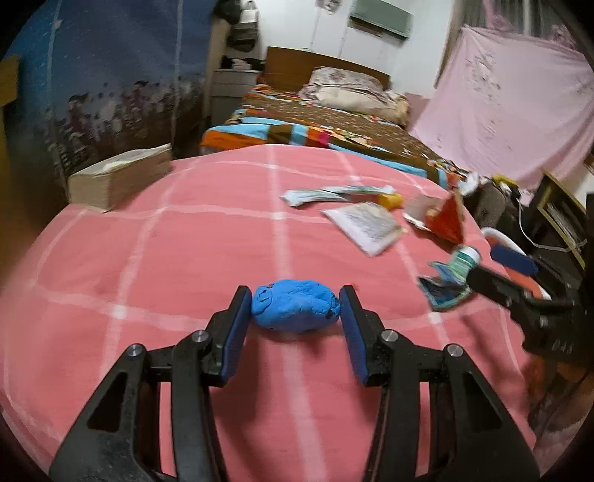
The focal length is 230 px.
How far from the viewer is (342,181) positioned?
27.2 cm

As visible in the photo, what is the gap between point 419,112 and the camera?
167.2cm

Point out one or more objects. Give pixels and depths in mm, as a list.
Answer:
- cardboard box (119, 178): 177 mm
- crumpled blue wad (296, 310): 100 mm
- small yellow cap (390, 201): 228 mm
- pink checked cloth (186, 260): 141 mm

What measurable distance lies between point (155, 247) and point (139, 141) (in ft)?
2.990

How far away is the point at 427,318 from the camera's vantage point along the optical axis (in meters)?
0.134

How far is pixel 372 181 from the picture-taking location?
28.1 cm

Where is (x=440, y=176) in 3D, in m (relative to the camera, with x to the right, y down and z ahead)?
(0.581, -0.238, 0.740)

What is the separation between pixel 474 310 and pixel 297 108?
160.8cm

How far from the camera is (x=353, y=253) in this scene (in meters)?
0.172

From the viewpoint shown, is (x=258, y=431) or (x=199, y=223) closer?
(x=258, y=431)

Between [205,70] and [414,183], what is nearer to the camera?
[414,183]

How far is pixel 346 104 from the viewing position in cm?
173.1

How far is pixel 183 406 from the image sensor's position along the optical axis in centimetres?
4.2

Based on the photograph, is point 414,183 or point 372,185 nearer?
point 372,185

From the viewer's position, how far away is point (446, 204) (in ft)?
0.572

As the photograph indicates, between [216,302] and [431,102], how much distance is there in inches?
83.23

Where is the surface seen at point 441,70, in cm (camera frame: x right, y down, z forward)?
(127.6, -143.3, 125.1)

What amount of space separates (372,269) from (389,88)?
2.825m
